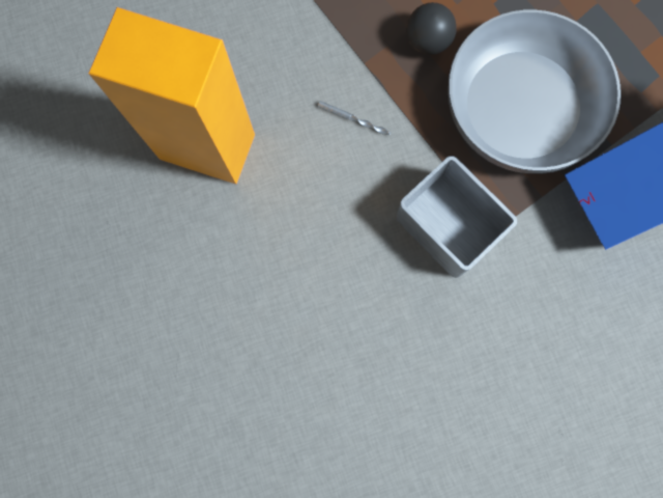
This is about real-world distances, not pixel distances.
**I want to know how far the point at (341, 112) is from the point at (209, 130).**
0.162 m

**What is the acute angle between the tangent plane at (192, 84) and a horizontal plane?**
0°

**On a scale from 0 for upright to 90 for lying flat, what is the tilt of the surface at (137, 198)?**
90°

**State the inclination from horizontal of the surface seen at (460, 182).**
90°

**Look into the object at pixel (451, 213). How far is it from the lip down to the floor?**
0.043 m

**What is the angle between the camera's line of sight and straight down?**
10°

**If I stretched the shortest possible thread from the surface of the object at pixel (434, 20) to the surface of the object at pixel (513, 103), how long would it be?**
0.011 m

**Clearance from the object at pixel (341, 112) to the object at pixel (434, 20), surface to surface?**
0.072 m

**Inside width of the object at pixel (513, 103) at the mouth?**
0.136 m

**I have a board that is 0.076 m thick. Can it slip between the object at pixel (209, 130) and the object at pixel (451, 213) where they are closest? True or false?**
True

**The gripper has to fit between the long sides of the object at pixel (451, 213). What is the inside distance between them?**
0.054 m

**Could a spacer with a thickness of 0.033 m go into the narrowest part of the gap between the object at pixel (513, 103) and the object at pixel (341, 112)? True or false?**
True

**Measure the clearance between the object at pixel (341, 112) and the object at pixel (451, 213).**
0.054 m

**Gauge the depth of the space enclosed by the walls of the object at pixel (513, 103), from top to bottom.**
0.033 m

